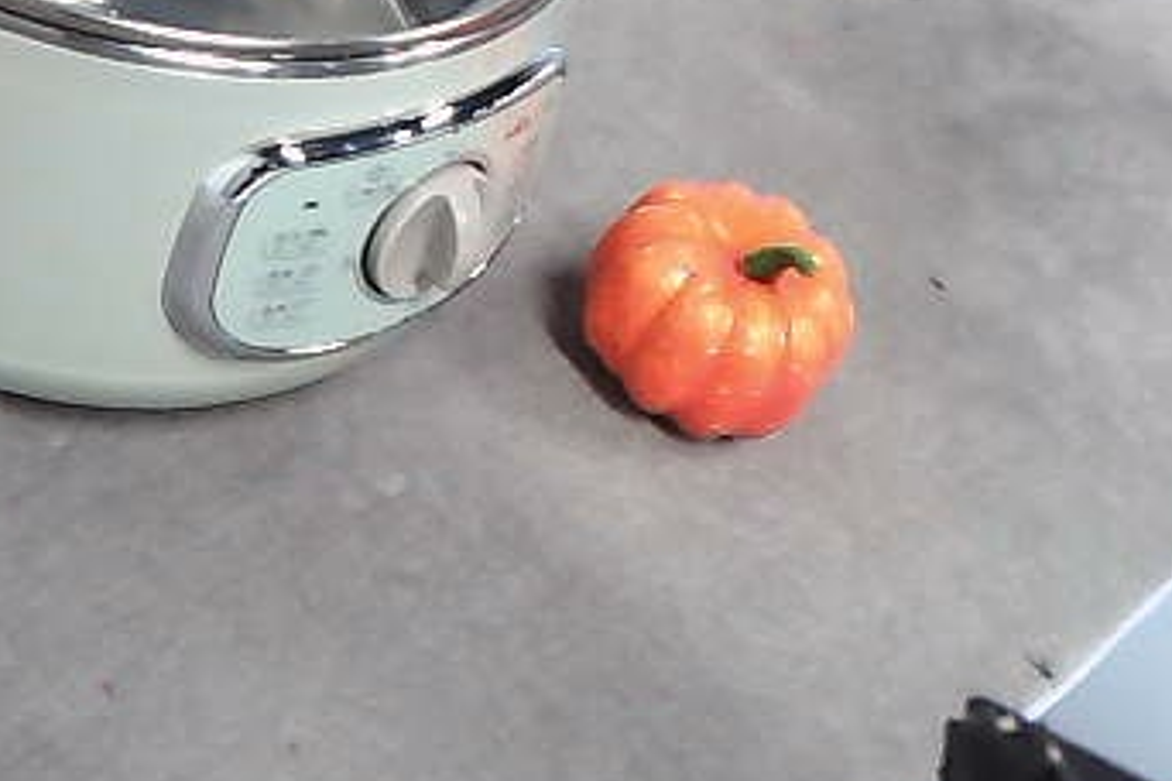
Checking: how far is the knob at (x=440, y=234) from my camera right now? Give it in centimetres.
38.8 centimetres
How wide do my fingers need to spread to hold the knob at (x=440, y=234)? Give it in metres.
0.039 metres
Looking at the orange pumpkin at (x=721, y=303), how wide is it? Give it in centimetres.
8.1 centimetres
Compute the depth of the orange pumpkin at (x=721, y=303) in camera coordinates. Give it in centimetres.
46.1 centimetres
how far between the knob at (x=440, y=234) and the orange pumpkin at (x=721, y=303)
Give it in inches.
4.4 inches
